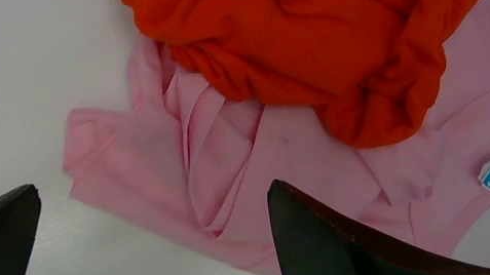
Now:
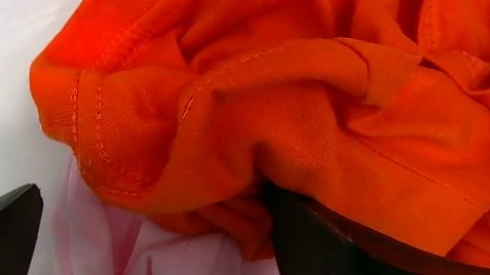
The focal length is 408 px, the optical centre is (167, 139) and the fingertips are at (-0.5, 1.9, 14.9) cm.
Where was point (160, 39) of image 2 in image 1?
out of view
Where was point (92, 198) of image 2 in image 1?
[155, 48]
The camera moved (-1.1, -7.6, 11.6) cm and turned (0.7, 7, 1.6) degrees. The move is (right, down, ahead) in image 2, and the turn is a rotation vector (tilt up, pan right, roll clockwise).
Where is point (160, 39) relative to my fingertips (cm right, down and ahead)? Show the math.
Same point in image 1: out of view, so can't triangulate
Depth by eye ≈ 13.4 cm
Right of the camera = (x - centre x) × depth / focal length = (160 - 167) × 13.4 / 408 = -0.2 cm
Down from the camera = (y - centre y) × depth / focal length = (39 - 139) × 13.4 / 408 = -3.3 cm
From the fingertips = (right, down, depth) - fingertips = (-0.2, -3.3, 13.4) - (-0.5, 1.9, 14.9) = (0.3, -5.2, -1.5) cm
If I closed now, would that point be between the fingertips? no
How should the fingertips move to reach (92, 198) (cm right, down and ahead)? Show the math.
Same point in image 1: (155, 48)
Lens distortion: small
Without the rotation = (155, 48) rotated by (-0.7, -7, -1.6) degrees = (102, 53)
Disparity in y = 53 - 198 = -145 px
Pixels from centre = 53 - 139 = -86 px
Depth = (focal length × move down - pixels from centre × move ahead) / disparity = (408 × (-7.6) - (-86) × 11.6) / (-145) = (-3100.8 - (-997.6)) / (-145) = -2103.2 / (-145) = 14.5 cm
Right of the camera = (x - centre x) × depth / focal length = (92 - 167) × 14.5 / 408 = -2.7 cm
Down from the camera = (y - centre y) × depth / focal length = (198 - 139) × 14.5 / 408 = 2.1 cm
From the fingertips = (right, down, depth) - fingertips = (-2.7, 2.1, 14.5) - (-0.5, 1.9, 14.9) = (-2.2, 0.2, -0.4) cm
If I closed now, would that point be between the fingertips? maybe
